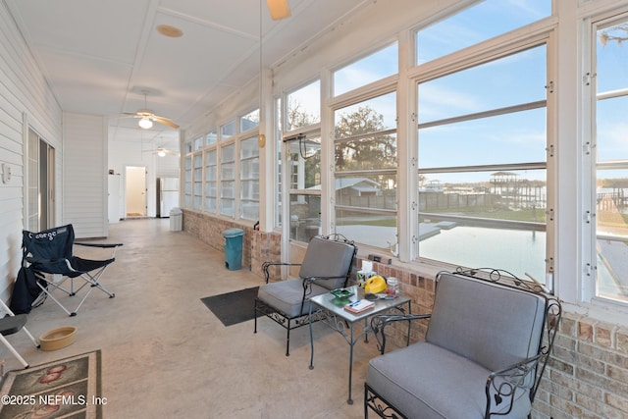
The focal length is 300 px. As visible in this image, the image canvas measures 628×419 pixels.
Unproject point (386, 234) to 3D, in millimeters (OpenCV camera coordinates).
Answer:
(707, 240, 2979)

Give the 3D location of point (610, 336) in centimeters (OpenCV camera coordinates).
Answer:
(154, 65, 157)

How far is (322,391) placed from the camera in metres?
2.14

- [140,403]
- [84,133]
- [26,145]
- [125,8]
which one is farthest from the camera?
[84,133]

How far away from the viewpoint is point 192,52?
4.20m

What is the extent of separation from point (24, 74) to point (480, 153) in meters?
5.38

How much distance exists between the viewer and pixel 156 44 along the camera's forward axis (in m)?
3.96

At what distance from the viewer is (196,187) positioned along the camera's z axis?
8.75 meters

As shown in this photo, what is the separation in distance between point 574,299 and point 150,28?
470 centimetres

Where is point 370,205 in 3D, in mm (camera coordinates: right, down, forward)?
(582, -40, 3133)

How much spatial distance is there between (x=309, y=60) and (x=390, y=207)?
225 centimetres

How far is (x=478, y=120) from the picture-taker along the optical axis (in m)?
2.25

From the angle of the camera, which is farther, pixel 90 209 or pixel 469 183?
pixel 90 209

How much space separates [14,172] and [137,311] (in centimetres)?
206

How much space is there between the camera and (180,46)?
402 centimetres

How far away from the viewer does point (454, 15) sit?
2402mm

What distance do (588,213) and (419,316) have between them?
3.70ft

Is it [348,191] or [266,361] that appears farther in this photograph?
[348,191]

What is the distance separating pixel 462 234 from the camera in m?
2.38

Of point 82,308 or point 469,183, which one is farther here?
point 82,308

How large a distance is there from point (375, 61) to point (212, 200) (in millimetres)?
5768

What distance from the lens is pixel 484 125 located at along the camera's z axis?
2.22 meters

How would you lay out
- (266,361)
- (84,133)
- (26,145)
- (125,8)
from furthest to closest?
(84,133), (26,145), (125,8), (266,361)
